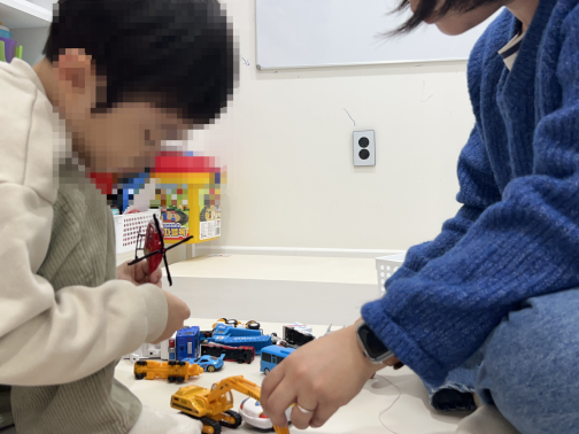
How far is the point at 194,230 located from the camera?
183 centimetres

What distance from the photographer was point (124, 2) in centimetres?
51

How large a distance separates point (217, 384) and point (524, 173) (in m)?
0.41

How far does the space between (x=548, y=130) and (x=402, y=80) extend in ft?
5.07

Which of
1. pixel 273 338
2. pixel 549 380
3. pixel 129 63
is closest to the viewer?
pixel 549 380

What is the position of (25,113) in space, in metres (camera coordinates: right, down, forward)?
(-0.21, -0.08, 0.46)

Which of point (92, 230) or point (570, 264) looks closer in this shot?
point (570, 264)

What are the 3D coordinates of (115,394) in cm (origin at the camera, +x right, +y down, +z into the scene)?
(-18, 18, 59)

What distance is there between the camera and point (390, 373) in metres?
0.83

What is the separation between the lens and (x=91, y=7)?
0.52 metres

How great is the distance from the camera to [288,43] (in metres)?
1.98

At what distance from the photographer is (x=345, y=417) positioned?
68cm

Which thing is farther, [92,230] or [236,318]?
[236,318]

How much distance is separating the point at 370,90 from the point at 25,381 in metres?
1.68

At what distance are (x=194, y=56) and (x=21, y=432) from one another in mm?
410

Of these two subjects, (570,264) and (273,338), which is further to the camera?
(273,338)

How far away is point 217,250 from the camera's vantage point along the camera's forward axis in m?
2.08

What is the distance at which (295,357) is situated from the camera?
0.50m

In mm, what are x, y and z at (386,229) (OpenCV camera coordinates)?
(335, 42, 1965)

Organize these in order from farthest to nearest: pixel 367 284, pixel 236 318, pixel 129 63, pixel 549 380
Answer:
pixel 367 284 → pixel 236 318 → pixel 129 63 → pixel 549 380

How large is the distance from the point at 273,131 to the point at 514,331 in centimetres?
164

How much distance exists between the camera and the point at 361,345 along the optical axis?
0.49 metres

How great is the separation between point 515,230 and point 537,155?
0.22 ft
